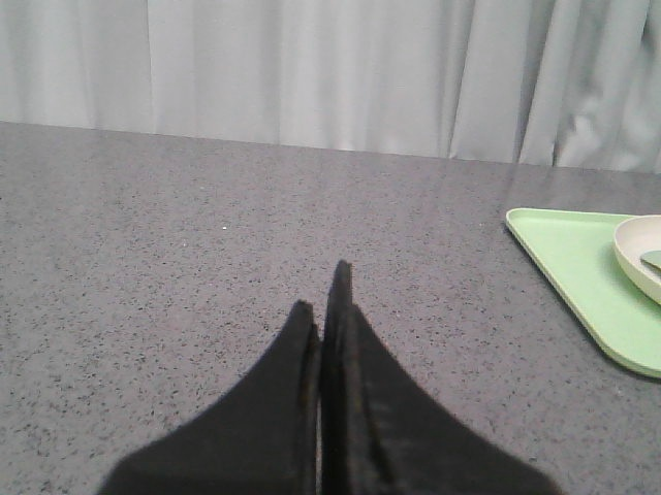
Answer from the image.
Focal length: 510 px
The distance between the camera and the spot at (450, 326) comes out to 15.7 inches.
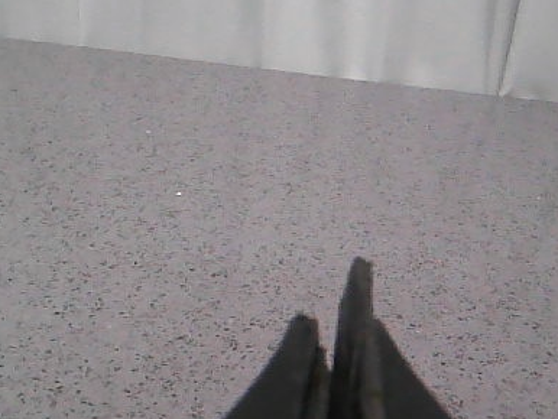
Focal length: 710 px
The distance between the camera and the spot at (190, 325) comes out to 15.6 inches.
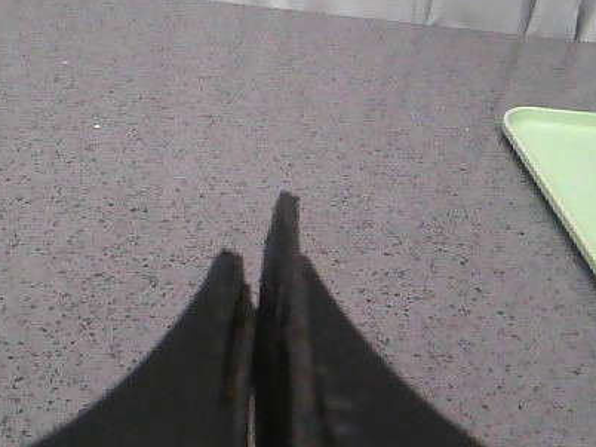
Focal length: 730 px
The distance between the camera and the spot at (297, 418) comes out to 3.2 inches.
